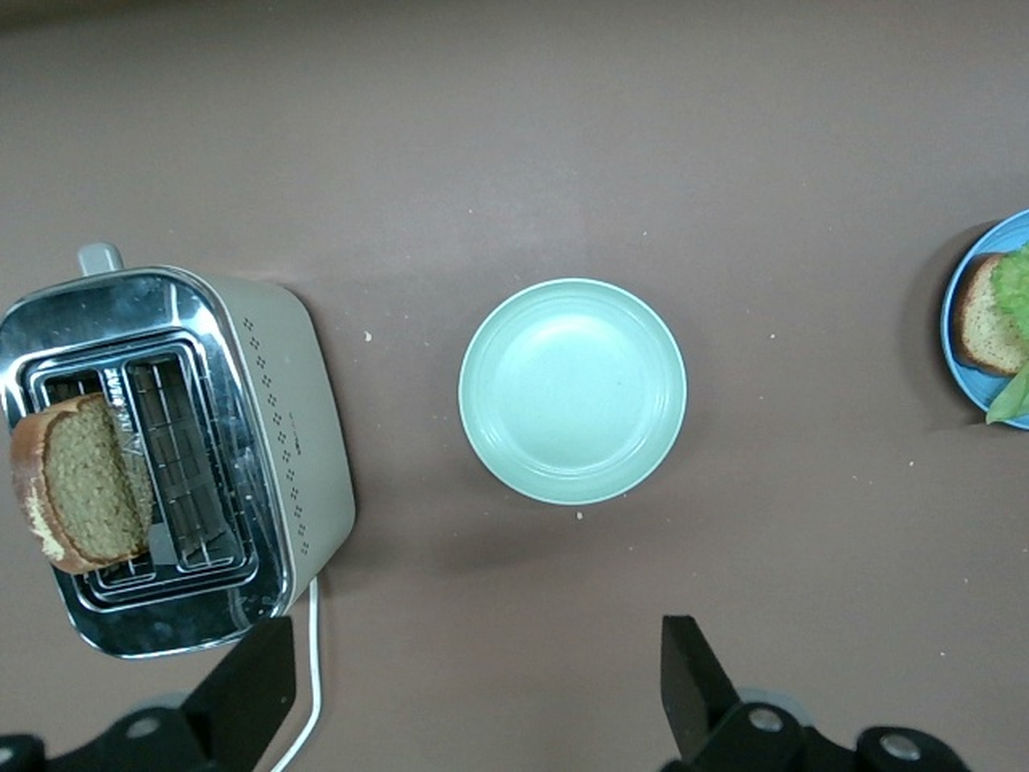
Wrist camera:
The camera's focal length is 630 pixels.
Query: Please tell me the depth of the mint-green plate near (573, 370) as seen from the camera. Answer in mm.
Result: The depth is 558 mm.
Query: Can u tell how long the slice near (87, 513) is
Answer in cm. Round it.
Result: Roughly 10 cm at its longest.
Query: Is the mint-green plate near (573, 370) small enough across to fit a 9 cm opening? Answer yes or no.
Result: No.
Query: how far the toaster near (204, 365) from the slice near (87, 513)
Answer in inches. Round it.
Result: ~4 in
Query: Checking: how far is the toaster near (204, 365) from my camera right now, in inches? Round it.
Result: About 15 in from the camera.
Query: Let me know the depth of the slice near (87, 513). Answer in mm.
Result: Looks like 367 mm.
